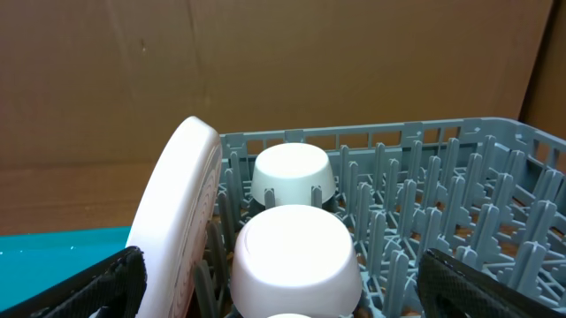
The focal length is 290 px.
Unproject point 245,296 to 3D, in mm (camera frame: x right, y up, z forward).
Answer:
(-27, -106, 218)

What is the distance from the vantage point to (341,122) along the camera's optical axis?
23.46 inches

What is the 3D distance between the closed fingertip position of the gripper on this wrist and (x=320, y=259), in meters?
0.133

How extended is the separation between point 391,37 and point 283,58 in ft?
0.664

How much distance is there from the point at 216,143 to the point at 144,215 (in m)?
0.070

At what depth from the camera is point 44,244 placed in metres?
0.392

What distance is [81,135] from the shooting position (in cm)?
61.3

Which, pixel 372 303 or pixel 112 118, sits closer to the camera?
pixel 372 303

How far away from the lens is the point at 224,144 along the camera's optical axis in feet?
1.514

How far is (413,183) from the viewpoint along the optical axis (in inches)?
12.25

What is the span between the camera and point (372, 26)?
1.700 feet

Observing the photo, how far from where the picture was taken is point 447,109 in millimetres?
583

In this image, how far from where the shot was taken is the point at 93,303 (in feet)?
0.230

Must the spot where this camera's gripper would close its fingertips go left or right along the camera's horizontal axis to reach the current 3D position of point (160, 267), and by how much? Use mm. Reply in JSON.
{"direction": "left", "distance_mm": 54}

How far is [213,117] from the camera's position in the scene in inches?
23.39

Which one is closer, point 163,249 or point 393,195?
point 163,249

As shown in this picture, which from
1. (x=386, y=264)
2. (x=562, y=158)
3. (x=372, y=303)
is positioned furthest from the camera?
(x=562, y=158)

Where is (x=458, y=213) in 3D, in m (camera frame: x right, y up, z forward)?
(0.211, -0.066, 0.337)

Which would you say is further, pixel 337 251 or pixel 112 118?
pixel 112 118

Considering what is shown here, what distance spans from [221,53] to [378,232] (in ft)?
1.411

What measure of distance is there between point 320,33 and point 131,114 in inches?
16.24

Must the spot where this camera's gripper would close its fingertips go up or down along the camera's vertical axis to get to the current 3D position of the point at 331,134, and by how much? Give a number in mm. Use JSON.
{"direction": "up", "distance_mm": 71}

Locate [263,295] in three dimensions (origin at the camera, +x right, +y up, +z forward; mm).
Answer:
(-13, -100, 207)

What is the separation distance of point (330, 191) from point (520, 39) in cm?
48.7

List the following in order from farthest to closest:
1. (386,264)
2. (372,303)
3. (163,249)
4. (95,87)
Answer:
1. (95,87)
2. (386,264)
3. (372,303)
4. (163,249)

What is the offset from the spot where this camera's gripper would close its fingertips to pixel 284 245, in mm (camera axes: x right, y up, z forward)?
(3, -36, 137)

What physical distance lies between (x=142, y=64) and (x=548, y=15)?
74.9 cm
